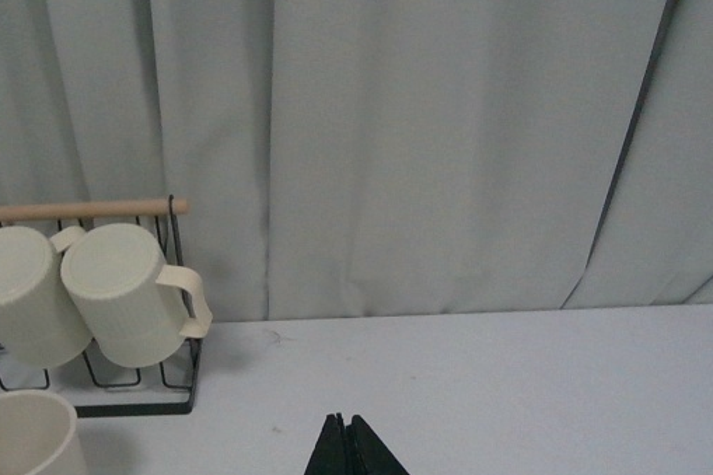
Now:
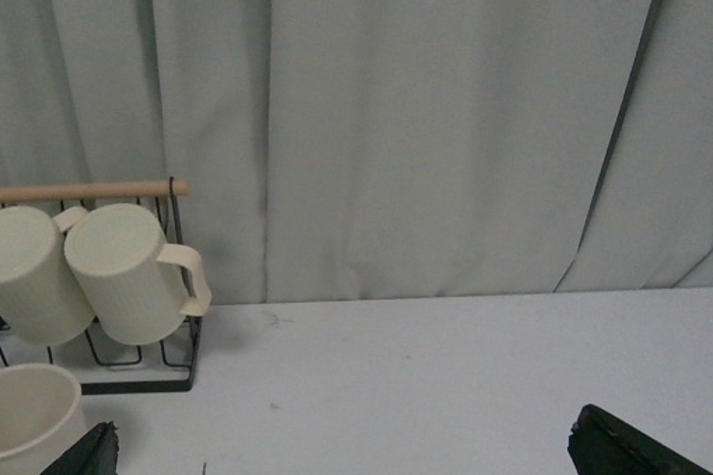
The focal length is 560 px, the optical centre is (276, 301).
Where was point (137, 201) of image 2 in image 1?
[136, 219]
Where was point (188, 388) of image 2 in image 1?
[188, 411]
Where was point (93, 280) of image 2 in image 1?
[90, 303]
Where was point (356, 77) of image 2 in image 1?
[360, 93]
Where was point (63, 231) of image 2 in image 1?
[60, 252]
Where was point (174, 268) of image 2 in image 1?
[173, 290]
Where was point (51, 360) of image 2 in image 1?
[47, 382]
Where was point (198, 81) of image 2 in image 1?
[198, 98]
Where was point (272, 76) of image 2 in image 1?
[274, 92]
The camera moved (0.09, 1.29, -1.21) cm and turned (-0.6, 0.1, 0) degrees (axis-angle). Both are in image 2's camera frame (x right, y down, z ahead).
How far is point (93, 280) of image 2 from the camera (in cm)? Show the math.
Match in image 1: (90, 303)
Lens distortion: small
With the camera's turn undone = (90, 303) rotated by (0.6, -0.1, 0) degrees = (89, 297)
Shift in y = 297 - 280 = 17 px
Pixels from centre = 297 - 301 = -4 px
Depth = (focal length * move down - pixels from centre * move ahead) / shift = (560 * 1.29 - (-4) * (-1.21)) / 17 = (722.4 - 4.84) / 17 = 717.56 / 17 = 42.2 cm
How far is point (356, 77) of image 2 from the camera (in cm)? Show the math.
Match in image 1: (360, 93)
Lens distortion: small
With the camera's turn undone = (360, 93) rotated by (0.6, -0.1, 0) degrees = (359, 86)
Shift in y = 86 - 77 = 9 px, too small to triangulate
Depth ~ 47.2 cm
